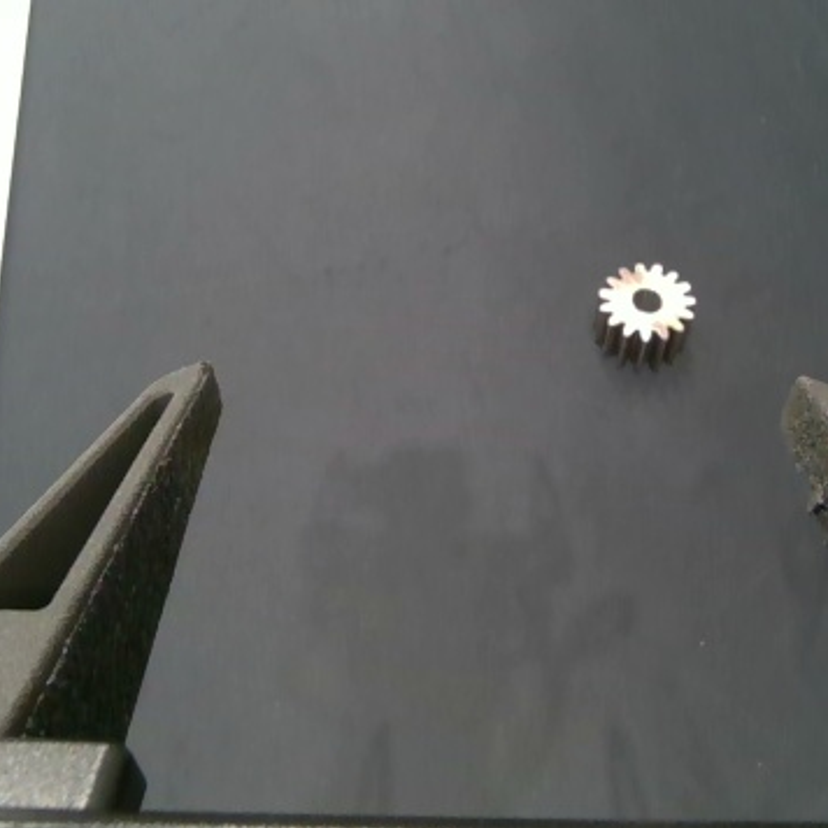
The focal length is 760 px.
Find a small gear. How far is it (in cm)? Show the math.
Position in the image: (643, 315)
Edge pixels: (633, 364), (654, 266)
Apparent span = sqrt((654 - 633)^2 + (364 - 266)^2) = 100 px
Physical span ≈ 5.4 cm
Depth = focal length * physical span / apparent span = 760 * 5.4 / 100 = 41.0 cm
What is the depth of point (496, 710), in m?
0.340
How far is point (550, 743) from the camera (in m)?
0.332
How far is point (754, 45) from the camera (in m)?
0.544
